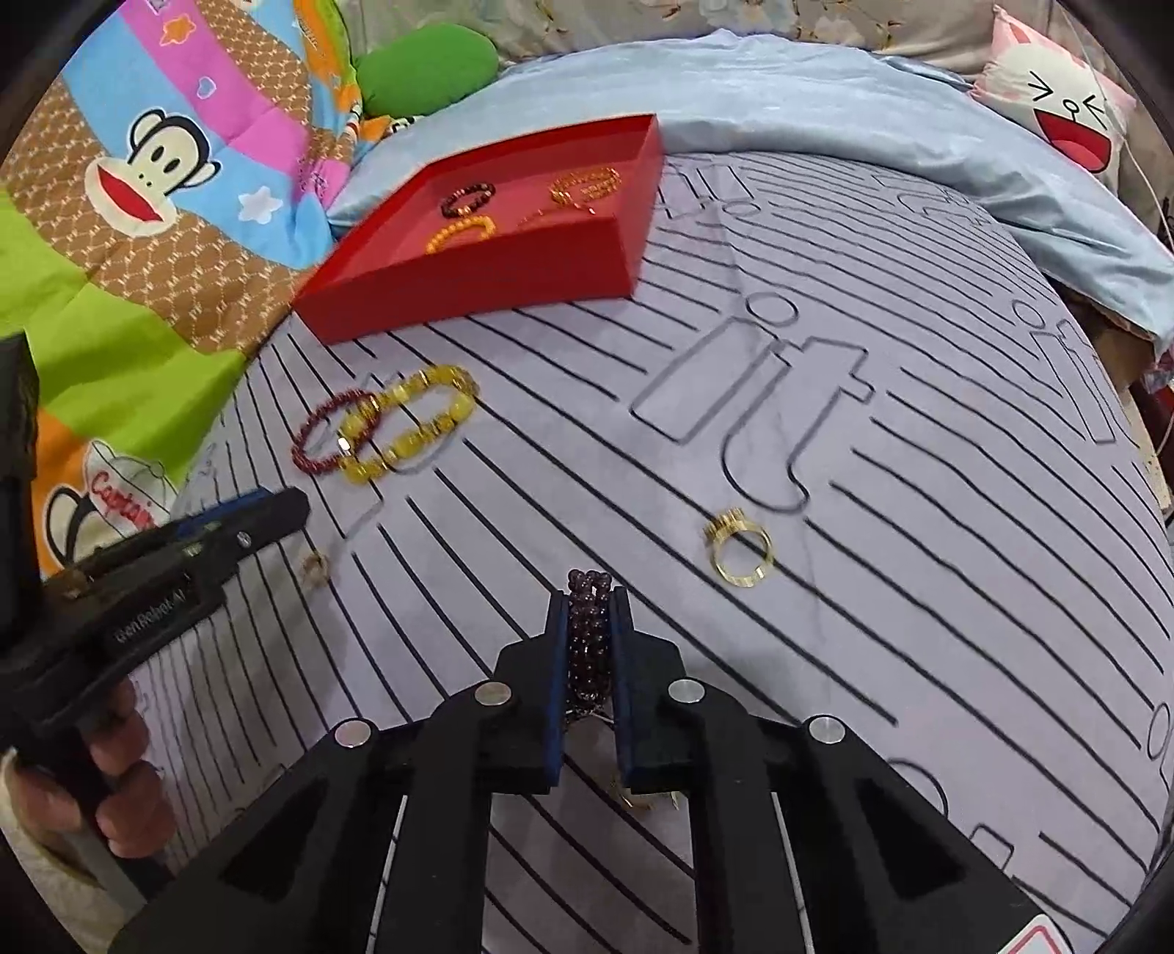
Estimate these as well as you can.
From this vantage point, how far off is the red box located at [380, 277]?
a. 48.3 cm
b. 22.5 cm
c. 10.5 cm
b. 22.5 cm
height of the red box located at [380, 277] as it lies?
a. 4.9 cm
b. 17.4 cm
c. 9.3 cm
a. 4.9 cm
